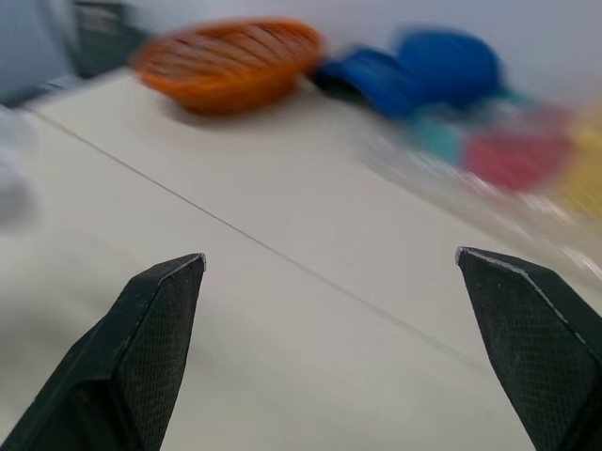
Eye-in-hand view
camera distance: the surface at <532, 163> less than the surface at <134, 431>? Yes or no?
no
How far does the camera sit from the surface at <291, 281>, in inches? Digits only.
12.3
Estimate the camera's range to the surface at <431, 61>. I need it in inches. Digits only.
16.7
does the surface at <414, 98> exceed 30 inches in distance from the camera
Yes or no?
no
Can you tell how far the surface at <480, 77> is from the camera, in inches? Digits only.
16.7
